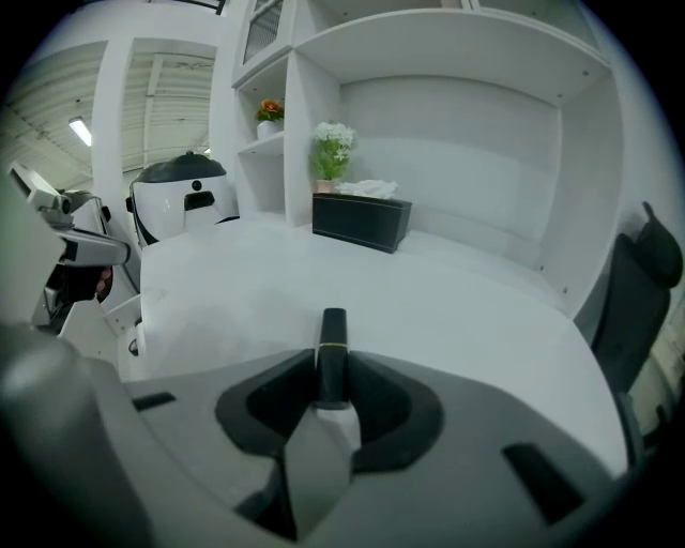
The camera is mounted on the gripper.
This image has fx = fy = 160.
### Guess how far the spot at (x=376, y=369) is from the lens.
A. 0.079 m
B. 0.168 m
A

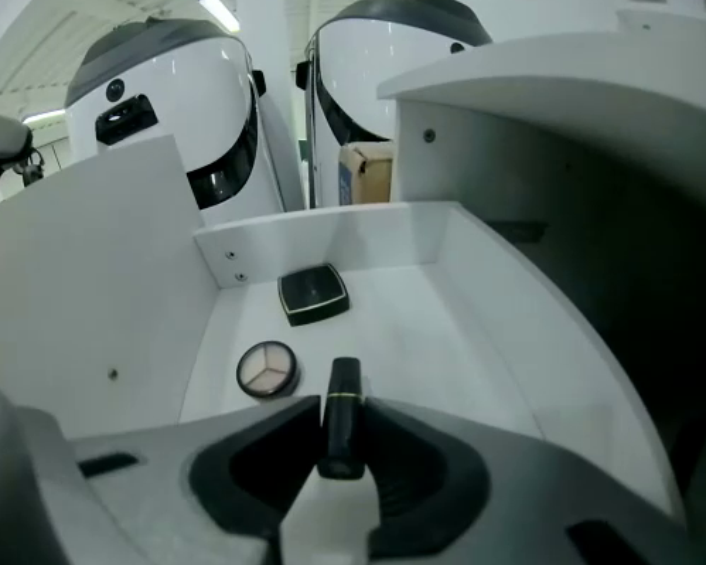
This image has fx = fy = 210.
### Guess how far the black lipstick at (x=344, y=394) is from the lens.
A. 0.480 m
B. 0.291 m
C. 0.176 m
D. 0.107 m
D

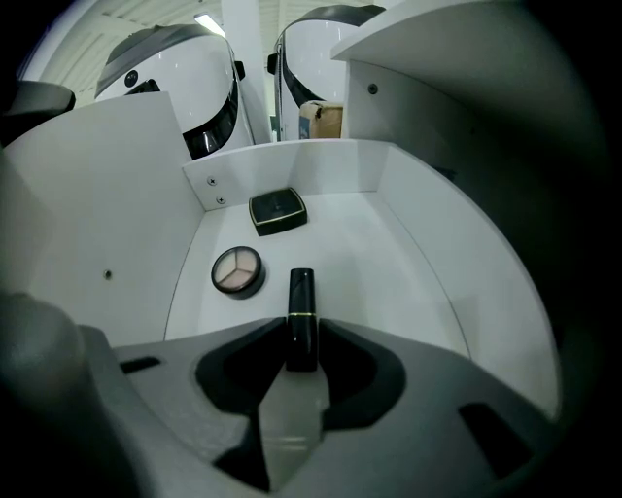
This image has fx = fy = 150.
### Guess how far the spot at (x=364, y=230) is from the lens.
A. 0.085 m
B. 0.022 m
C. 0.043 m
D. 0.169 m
D

